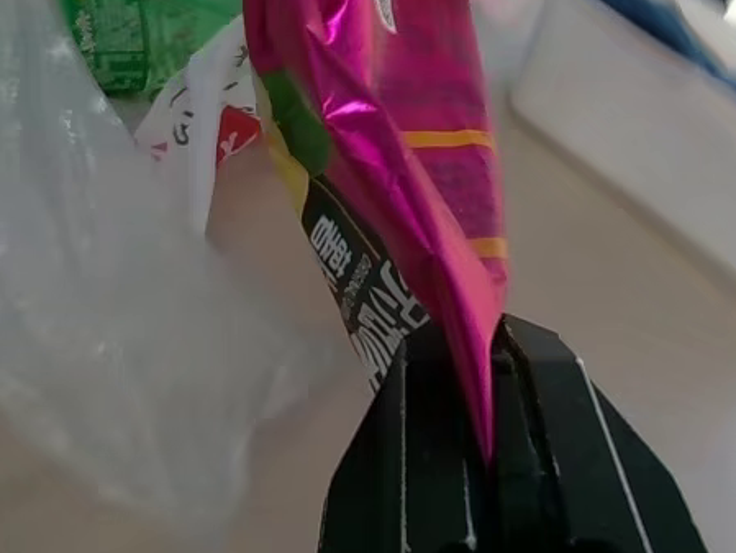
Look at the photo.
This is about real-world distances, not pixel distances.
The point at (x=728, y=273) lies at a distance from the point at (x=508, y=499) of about 34.8 centimetres.
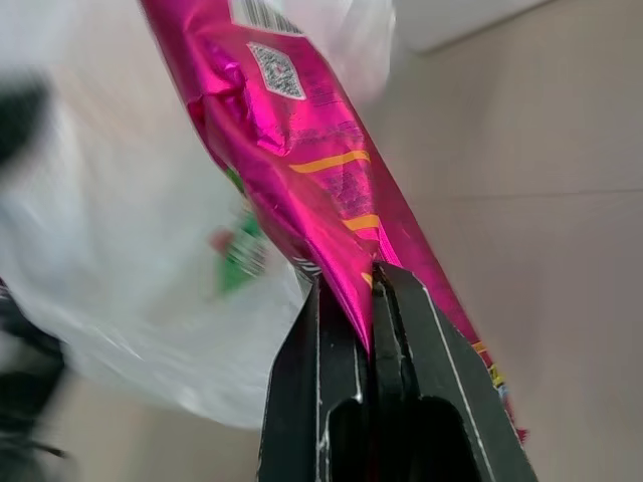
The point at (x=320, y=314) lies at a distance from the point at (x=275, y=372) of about 1.2 centimetres.
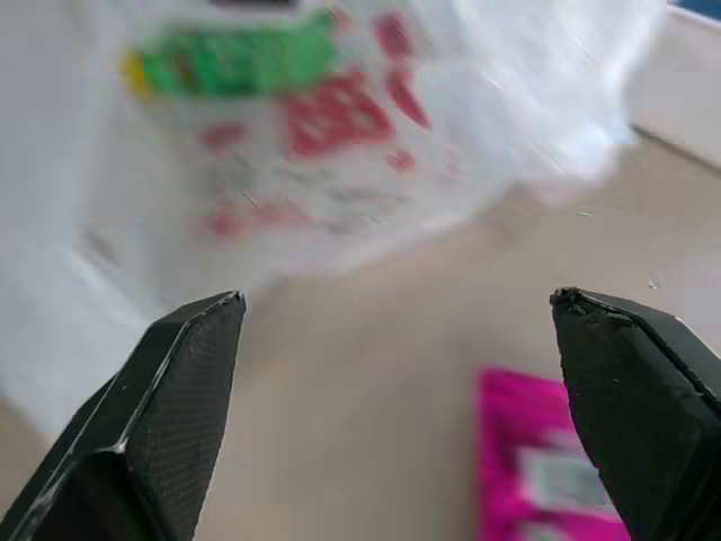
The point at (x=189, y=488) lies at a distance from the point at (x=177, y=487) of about 0.4 centimetres.
